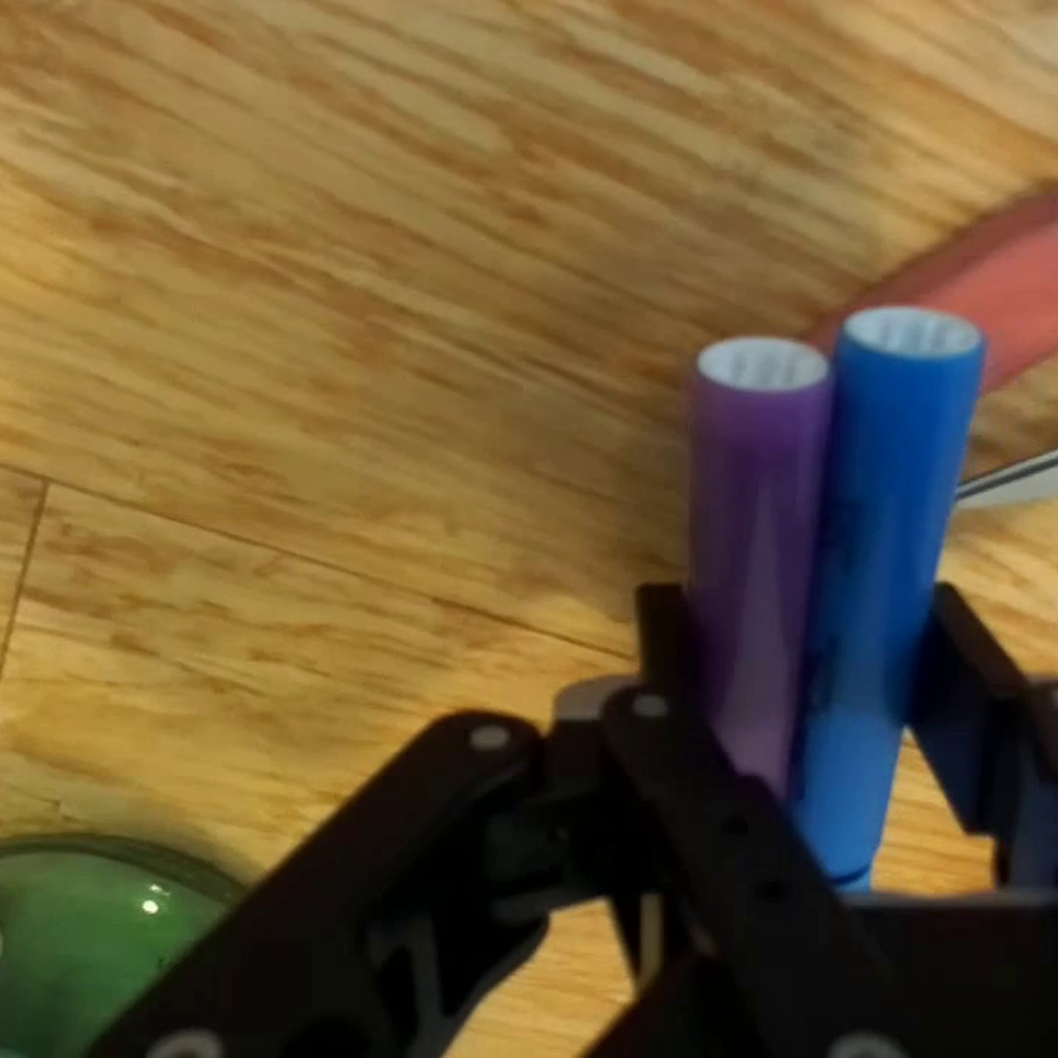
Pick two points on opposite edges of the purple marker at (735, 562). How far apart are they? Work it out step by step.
Real span ~ 1.6 cm
Opposite edges: (689, 557), (810, 570)
Span in the image = sqrt((810 - 689)**2 + (570 - 557)**2) = 122 px
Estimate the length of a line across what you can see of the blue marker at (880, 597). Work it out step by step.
Real span ~ 1.7 cm
Opposite edges: (812, 585), (929, 607)
Span in the image = sqrt((929 - 812)**2 + (607 - 585)**2) = 119 px
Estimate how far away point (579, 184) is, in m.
0.15
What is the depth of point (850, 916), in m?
0.08
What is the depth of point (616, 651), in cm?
18.9
